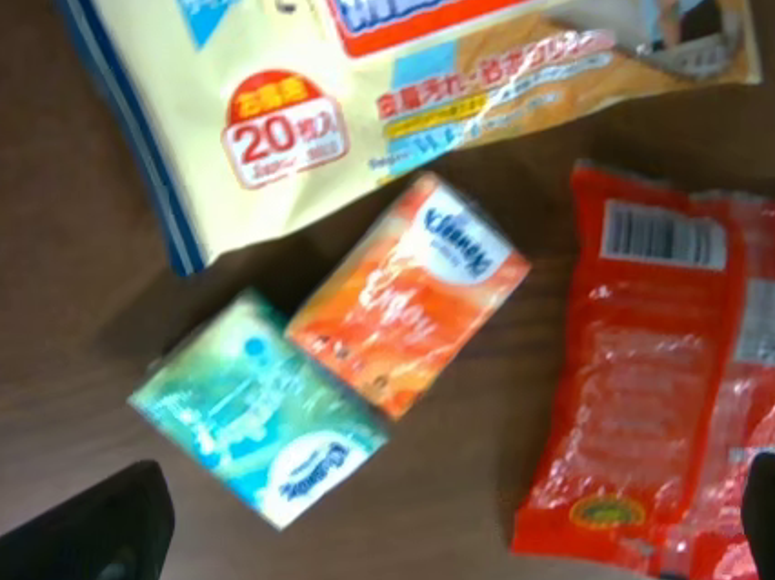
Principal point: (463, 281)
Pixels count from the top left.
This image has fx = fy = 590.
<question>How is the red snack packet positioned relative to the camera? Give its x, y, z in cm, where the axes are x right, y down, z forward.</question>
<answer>(8.0, 3.7, 21.7)</answer>
